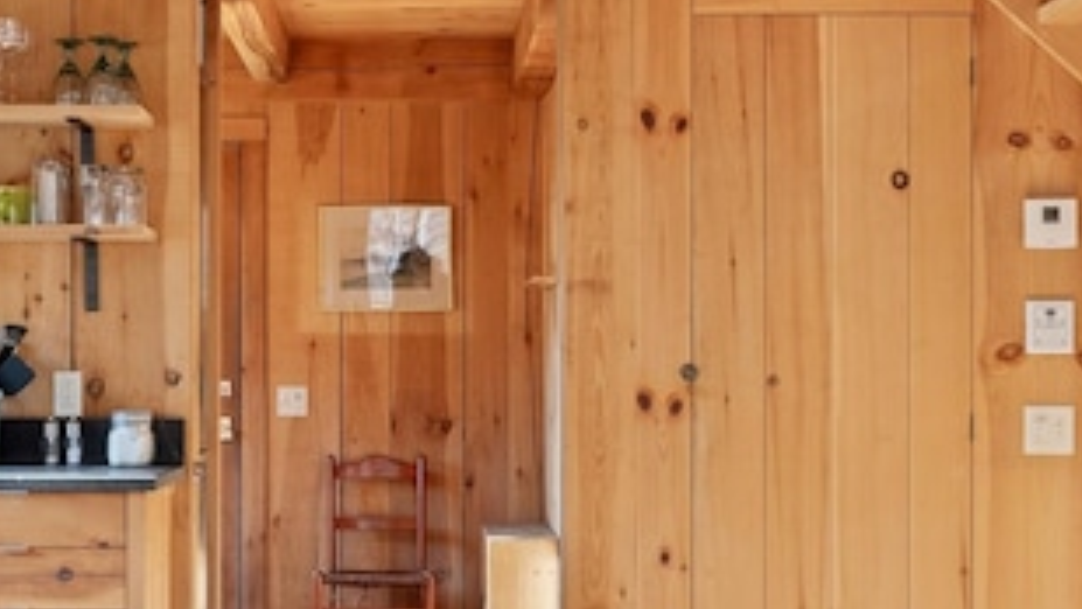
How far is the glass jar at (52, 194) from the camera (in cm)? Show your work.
Opposite edges: (52, 154), (52, 225)
Real size ~ 17.3 cm
Apparent size = 225 - 154 = 71 px
Focal length ~ 1860 px
Distance = focal length * real size / apparent size = 1860 * 17.3 / 71 = 453.2 cm
